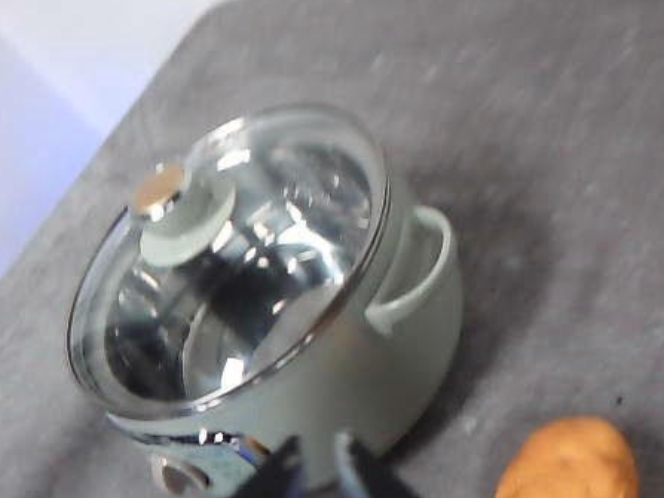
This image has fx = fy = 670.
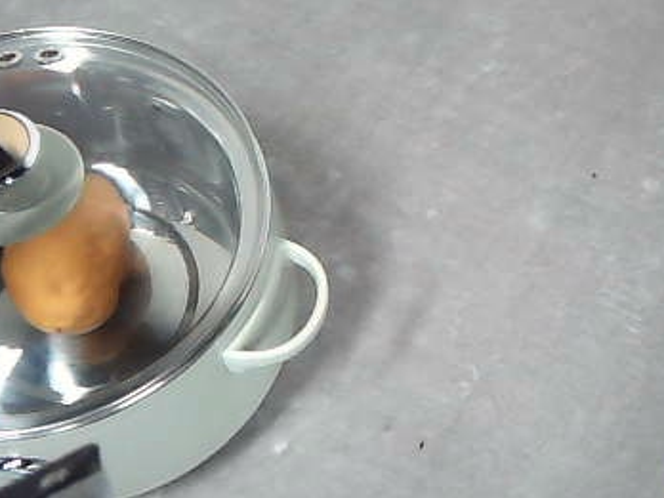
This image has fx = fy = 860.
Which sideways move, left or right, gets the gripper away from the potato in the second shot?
Right
